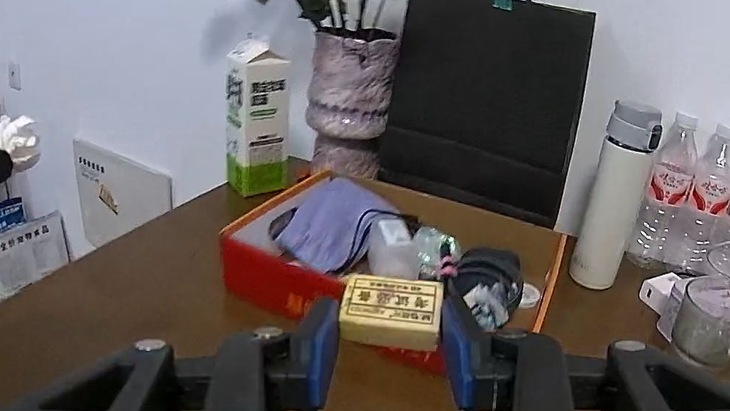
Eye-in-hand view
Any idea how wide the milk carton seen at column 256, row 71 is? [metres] It's about 0.089 m across.
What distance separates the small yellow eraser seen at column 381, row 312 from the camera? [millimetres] It's 142 mm away.
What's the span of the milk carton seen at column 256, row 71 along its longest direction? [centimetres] Somewhere around 22.5 cm.
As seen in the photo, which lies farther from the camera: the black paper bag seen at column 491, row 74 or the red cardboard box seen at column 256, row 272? It's the black paper bag.
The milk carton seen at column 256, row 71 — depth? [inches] Around 28.2 in.
